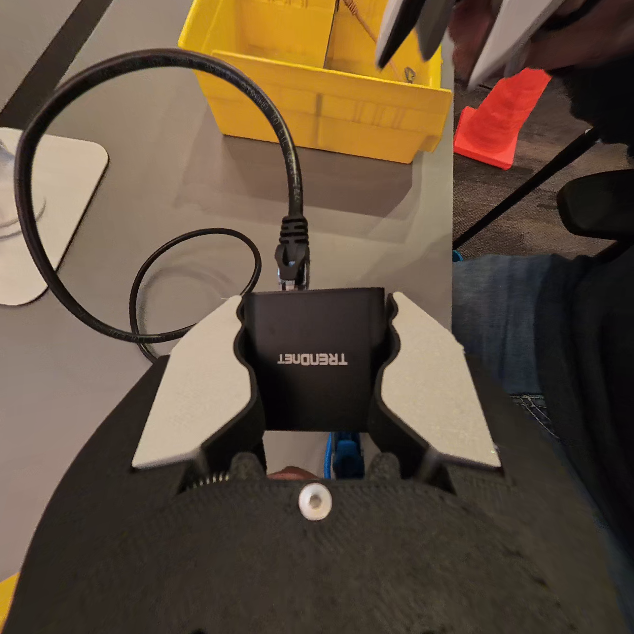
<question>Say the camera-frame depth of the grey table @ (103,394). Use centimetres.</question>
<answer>26.6 centimetres</answer>
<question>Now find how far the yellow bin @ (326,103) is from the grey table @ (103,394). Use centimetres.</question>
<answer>38.9 centimetres</answer>
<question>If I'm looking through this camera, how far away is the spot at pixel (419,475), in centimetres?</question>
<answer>6.5 centimetres</answer>
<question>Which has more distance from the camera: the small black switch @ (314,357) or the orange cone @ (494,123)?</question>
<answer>the orange cone</answer>
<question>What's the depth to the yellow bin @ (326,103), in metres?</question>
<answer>0.298 metres</answer>
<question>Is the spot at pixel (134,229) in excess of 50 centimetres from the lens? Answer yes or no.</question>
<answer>no</answer>
